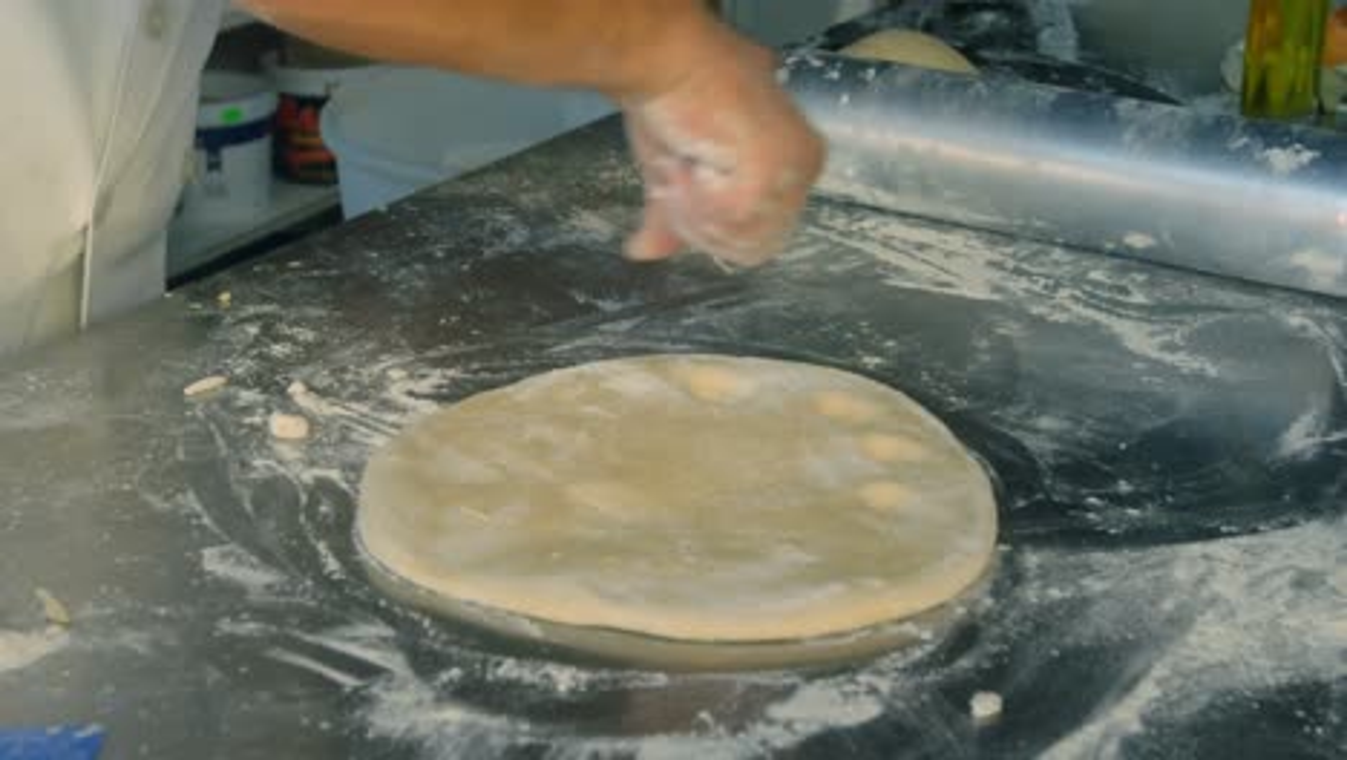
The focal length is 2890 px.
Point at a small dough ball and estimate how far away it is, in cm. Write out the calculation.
Pixel: (910, 50)
Opposite edges: (841, 50), (977, 70)
Span in pixels = √((977 − 841)² + (70 − 50)²) = 137 px
Actual span ≈ 9.2 cm
Depth = focal length × actual span / span in pixels = 2890 × 9.2 / 137 = 194.1 cm
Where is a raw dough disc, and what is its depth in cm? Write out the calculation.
Pixel: (686, 502)
Opposite edges: (364, 496), (991, 508)
Span in pixels = √((991 − 364)² + (508 − 496)²) = 627 px
Actual span ≈ 31.4 cm
Depth = focal length × actual span / span in pixels = 2890 × 31.4 / 627 = 144.7 cm
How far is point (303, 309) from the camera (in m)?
1.625
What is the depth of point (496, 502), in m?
1.444
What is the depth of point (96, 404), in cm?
152.0
